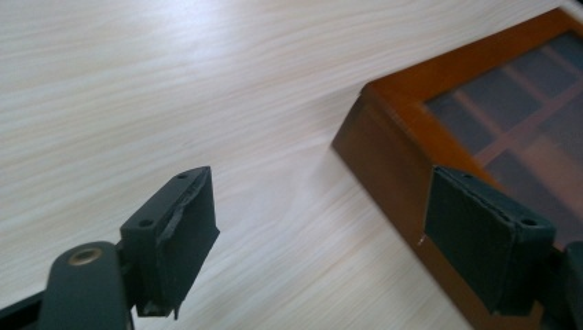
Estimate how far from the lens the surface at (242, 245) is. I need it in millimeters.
163 mm.
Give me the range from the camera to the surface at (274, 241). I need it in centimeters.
16.8 cm.
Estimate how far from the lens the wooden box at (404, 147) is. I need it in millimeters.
157 mm.
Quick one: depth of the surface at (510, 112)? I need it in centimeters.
18.9 cm.
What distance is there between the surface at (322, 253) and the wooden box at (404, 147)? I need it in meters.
0.074 m.
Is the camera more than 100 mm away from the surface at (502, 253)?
No.
